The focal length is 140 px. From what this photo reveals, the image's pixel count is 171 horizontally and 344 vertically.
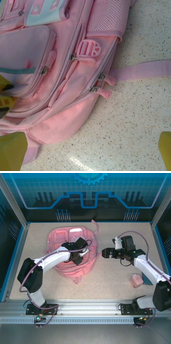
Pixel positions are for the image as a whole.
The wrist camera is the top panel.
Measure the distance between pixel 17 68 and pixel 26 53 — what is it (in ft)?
0.092

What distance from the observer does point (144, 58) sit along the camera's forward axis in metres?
0.240

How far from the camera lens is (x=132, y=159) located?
215 mm

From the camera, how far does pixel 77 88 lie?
0.613 ft

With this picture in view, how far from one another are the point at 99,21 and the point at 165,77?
13.4 cm

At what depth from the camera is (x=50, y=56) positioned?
0.672ft

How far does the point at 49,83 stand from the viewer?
20.0 cm

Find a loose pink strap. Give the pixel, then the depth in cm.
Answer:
[146,69], 23.3 cm

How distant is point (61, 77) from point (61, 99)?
30mm

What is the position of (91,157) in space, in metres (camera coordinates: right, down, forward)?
(0.011, 0.130, 0.250)

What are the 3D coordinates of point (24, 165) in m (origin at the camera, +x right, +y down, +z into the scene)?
(-0.144, 0.189, 0.331)

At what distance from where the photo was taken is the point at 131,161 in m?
0.215

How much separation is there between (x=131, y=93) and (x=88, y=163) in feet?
0.490

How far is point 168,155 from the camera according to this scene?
8.1 cm

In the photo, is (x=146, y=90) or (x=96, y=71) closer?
(x=96, y=71)

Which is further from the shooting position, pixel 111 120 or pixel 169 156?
pixel 111 120

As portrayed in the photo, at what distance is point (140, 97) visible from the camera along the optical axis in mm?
230

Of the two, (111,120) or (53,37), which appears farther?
(111,120)
